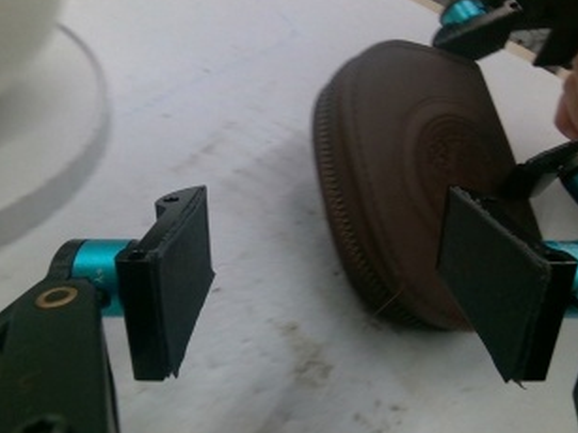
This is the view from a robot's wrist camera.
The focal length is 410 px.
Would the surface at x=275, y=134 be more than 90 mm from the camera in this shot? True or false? True
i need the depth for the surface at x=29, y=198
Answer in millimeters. Around 127 mm
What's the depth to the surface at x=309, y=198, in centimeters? Around 18.1 cm
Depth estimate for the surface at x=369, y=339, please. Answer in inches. Around 5.5 in
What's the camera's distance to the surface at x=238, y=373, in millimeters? Around 119 mm
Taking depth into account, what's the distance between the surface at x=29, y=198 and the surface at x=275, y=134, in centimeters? Around 11.5 cm
